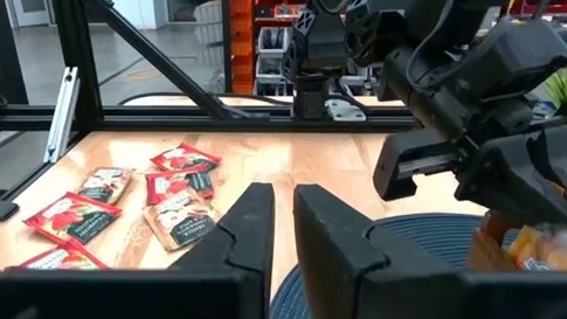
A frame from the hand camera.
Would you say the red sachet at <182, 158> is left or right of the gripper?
left
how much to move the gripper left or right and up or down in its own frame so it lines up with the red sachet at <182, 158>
left by 0.095 m, down by 0.160 m
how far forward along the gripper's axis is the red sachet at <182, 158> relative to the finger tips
0.362 m
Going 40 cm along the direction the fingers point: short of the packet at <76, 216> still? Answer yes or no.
no
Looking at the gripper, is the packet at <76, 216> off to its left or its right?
left
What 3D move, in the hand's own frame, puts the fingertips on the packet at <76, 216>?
left by 0.187 m, down by 0.169 m, forward by 0.238 m
